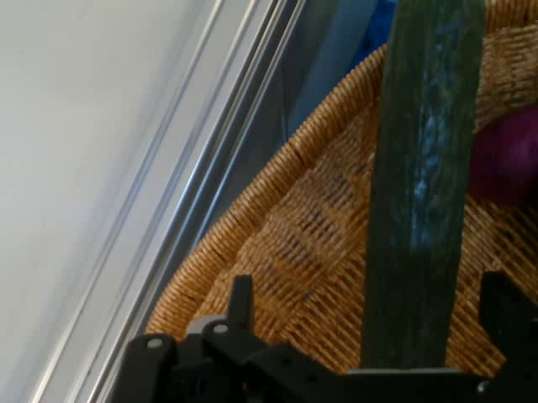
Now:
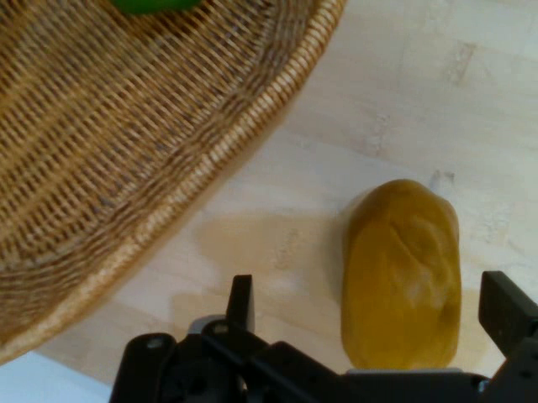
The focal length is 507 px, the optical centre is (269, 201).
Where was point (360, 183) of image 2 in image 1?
out of view
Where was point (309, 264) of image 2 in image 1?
out of view
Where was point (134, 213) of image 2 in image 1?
out of view
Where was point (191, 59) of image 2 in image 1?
out of view
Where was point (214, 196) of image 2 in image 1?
out of view
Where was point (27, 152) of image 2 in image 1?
out of view
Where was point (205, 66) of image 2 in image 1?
out of view
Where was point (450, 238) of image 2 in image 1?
out of view
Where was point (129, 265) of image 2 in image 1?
out of view
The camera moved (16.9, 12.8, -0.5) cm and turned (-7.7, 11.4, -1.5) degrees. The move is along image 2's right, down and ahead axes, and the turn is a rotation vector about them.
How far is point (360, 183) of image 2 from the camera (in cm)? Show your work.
In image 1: out of view, so can't triangulate
Depth by eye ≈ 26.7 cm
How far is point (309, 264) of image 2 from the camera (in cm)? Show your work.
In image 1: out of view, so can't triangulate
Depth by eye ≈ 26.6 cm
